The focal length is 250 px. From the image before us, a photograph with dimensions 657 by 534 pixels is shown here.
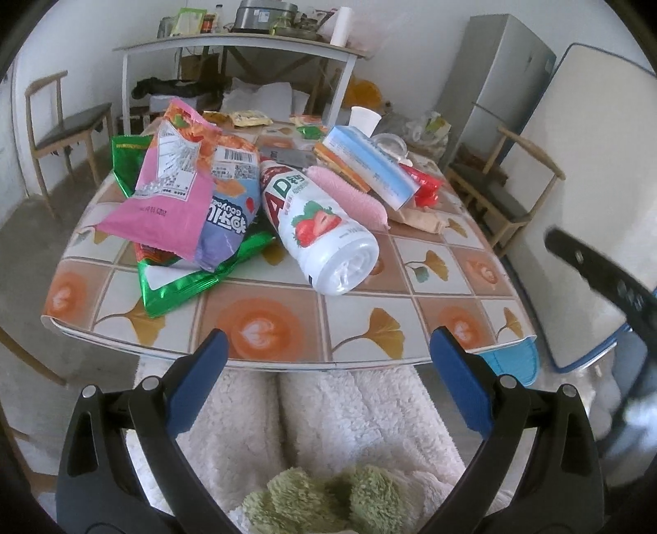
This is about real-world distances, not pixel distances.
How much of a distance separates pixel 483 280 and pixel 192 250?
13.69 inches

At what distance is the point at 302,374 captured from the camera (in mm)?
201

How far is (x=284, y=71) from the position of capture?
1444 mm

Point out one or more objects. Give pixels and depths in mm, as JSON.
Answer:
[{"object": "shiny green wrapper", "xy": [181, 284], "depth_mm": 170}, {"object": "brown paper bag", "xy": [418, 218], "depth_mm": 334}, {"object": "light blue pack", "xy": [370, 165], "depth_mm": 286}]

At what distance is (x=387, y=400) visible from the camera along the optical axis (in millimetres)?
184

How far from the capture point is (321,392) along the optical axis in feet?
0.61

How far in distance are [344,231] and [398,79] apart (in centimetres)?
225.8

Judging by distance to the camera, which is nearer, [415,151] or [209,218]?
[209,218]

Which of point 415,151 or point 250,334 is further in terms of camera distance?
point 415,151

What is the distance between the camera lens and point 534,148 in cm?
84.0

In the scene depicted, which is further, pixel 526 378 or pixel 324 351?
pixel 526 378

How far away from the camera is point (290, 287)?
218 millimetres

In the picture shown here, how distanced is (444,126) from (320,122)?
1487 millimetres

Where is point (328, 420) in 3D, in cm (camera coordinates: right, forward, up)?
(-0.2, 17.3, -12.6)

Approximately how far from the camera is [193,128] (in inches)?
9.26

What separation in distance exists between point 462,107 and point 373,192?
1856 mm

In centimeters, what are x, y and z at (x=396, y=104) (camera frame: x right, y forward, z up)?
(58.9, 187.7, 140.3)

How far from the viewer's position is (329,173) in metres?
0.26
